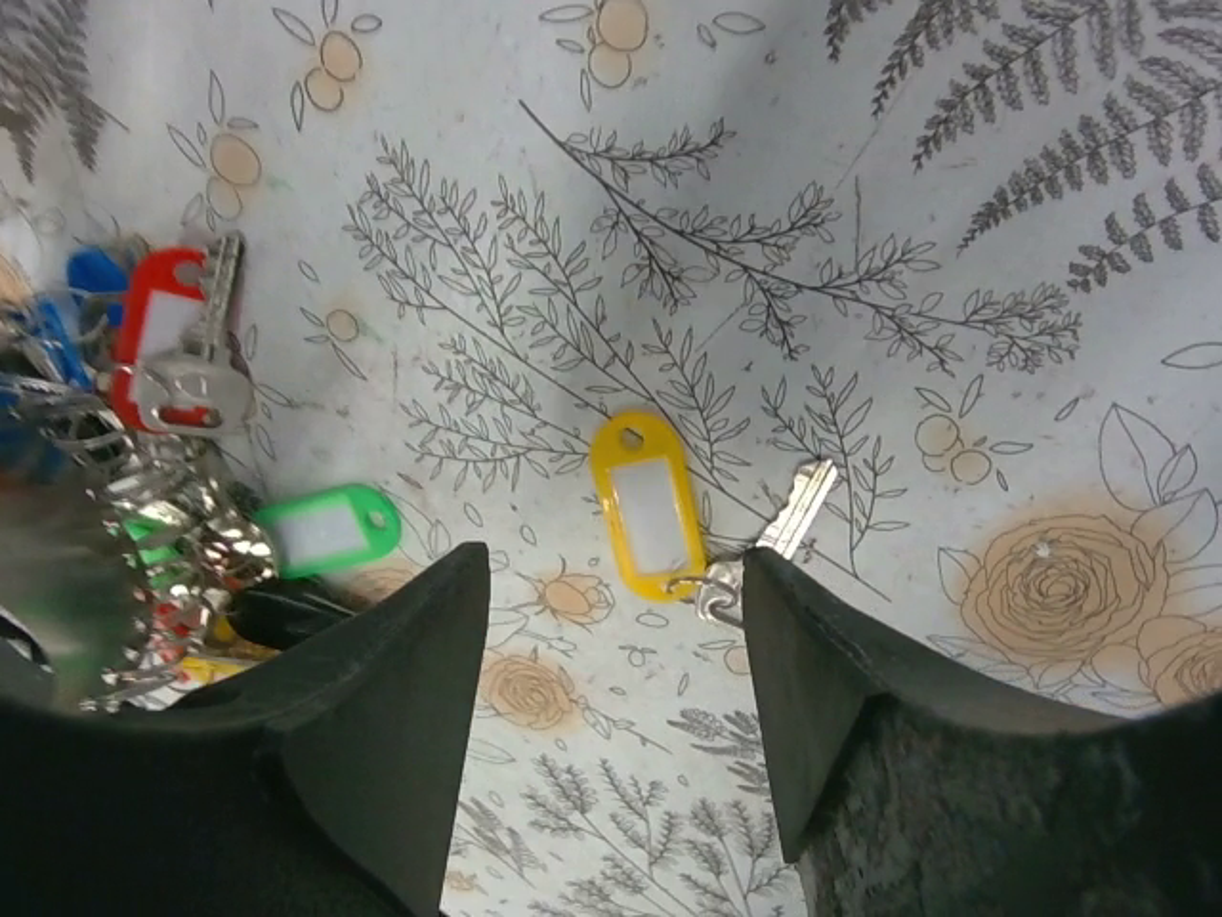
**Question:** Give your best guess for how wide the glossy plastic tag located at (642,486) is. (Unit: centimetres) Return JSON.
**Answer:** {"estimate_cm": 2.3}

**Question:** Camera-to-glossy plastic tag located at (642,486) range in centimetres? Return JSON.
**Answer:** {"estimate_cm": 18.1}

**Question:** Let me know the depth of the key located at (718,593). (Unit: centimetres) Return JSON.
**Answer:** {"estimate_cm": 18.9}

